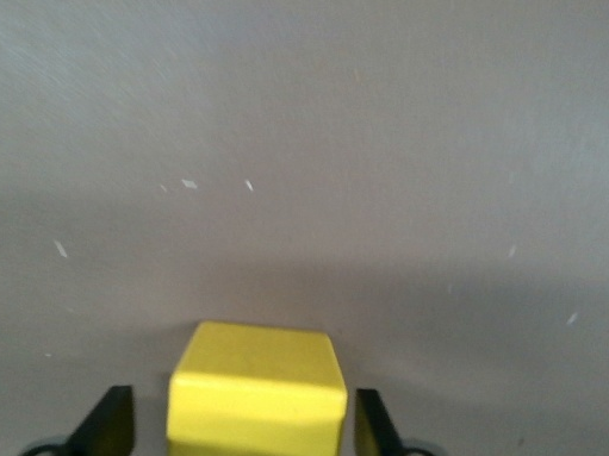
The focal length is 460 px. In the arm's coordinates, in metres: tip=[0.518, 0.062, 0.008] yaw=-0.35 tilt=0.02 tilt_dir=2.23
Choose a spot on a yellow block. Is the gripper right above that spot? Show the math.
Yellow block: pixel (258, 393)
Where the gripper would land: (247, 407)
Error right in the image ≈ 0.005 m
Error up in the image ≈ 0.019 m
Image right, in the arm's axes = (cos(yaw), sin(yaw)) = (cos(-0.35), sin(-0.35)) = (0.939, -0.343)
Image up, in the arm's axes = (-sin(yaw), cos(yaw)) = (0.343, 0.939)
Move = error right · image right + error up · image up = 0.005 · (0.939, -0.343) + 0.019 · (0.343, 0.939) = (0.011, 0.016) m
Goal = tip + move = (0.518, 0.062) + (0.011, 0.016) = (0.529, 0.078) m
Length of the move = √(0.011² + 0.016²) = 0.019 m
Lined up (within 0.02 m)? 0.019 < 0.02, so yes
